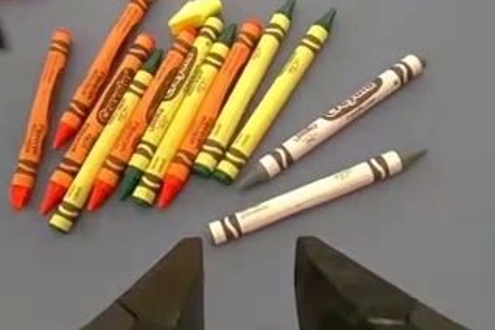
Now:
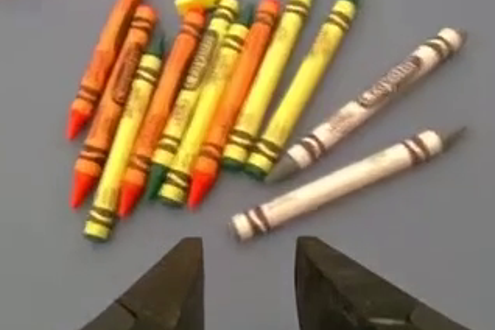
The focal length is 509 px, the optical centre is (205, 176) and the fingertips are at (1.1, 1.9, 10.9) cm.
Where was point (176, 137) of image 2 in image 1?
[152, 144]
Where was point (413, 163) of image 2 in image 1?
[375, 179]
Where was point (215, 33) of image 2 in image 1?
[196, 50]
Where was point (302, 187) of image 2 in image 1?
[274, 198]
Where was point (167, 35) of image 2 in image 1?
[155, 51]
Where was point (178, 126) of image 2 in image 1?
[155, 134]
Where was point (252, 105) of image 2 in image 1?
[226, 116]
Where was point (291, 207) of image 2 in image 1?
[263, 216]
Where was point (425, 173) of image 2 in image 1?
[387, 189]
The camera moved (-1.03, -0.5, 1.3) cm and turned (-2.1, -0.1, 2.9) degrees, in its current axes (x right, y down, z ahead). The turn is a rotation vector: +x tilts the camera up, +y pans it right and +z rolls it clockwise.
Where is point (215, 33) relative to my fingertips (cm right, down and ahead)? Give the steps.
Same point in image 1: (196, 50)
Lens distortion: small
Without the rotation = (196, 50) rotated by (2.1, 0.1, -2.9) degrees = (190, 31)
Shift in x = 190 − 215 = -25 px
Pixels from centre = 190 − 205 = -15 px
Depth = (focal length × move right − pixels from centre × move ahead) ÷ shift = (509 × (-1.03) − (-15) × 1.3) ÷ (-25) = (-524.27 − (-19.5)) ÷ (-25) = -504.77 ÷ (-25) = 20.2 cm
Right of the camera = (x − centre x) × depth ÷ focal length = (215 − 205) × 20.2 ÷ 509 = 0.4 cm
Down from the camera = (y − centre y) × depth ÷ focal length = (33 − 176) × 20.2 ÷ 509 = -5.7 cm
From the fingertips = (right, down, depth) − fingertips = (0.4, -5.7, 20.2) − (1.1, 1.9, 10.9) = (-0.7, -7.6, 9.3) cm
Between the fingers? no
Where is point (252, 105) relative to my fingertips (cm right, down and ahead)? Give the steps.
Same point in image 1: (226, 116)
Lens distortion: small
Without the rotation = (226, 116) rotated by (2.1, 0.1, -2.9) degrees = (223, 96)
Shift in x = 223 − 252 = -29 px
Pixels from centre = 223 − 205 = 18 px
Depth = (focal length × move right − pixels from centre × move ahead) ÷ shift = (509 × (-1.03) − 18 × 1.3) ÷ (-29) = (-524.27 − 23.4) ÷ (-29) = -547.67 ÷ (-29) = 18.9 cm
Right of the camera = (x − centre x) × depth ÷ focal length = (252 − 205) × 18.9 ÷ 509 = 1.7 cm
Down from the camera = (y − centre y) × depth ÷ focal length = (105 − 176) × 18.9 ÷ 509 = -2.6 cm
From the fingertips = (right, down, depth) − fingertips = (1.7, -2.6, 18.9) − (1.1, 1.9, 10.9) = (0.6, -4.5, 8.0) cm
Between the fingers? no
